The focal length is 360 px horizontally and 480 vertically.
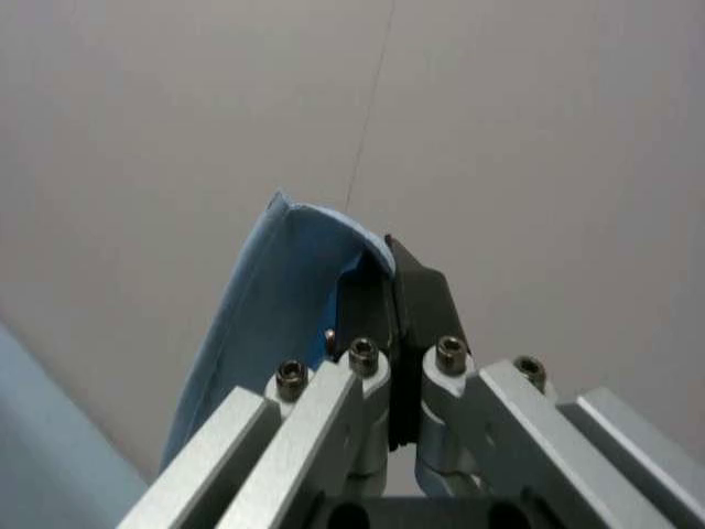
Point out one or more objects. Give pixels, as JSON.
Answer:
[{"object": "shirt", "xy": [264, 314]}]

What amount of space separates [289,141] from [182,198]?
277 mm

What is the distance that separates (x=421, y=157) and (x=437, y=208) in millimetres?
70

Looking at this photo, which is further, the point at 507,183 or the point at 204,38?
the point at 204,38

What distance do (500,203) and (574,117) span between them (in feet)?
0.413

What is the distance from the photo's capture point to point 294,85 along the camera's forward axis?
0.679 m

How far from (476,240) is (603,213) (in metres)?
0.158

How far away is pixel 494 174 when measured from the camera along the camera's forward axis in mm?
518

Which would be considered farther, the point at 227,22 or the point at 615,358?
the point at 227,22

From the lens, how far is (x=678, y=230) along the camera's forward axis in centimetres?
42.3

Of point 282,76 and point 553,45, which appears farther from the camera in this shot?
point 282,76

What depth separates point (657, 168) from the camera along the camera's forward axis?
43.7 cm

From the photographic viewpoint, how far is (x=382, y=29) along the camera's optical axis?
0.614 metres

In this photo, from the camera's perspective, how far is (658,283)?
427mm

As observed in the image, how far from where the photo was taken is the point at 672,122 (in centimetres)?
43.5

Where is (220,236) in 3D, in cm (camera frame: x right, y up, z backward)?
(-26.0, 4.6, -72.2)

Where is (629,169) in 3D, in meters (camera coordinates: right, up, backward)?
(0.357, 0.093, -0.449)

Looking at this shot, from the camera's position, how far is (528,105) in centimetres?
50.7
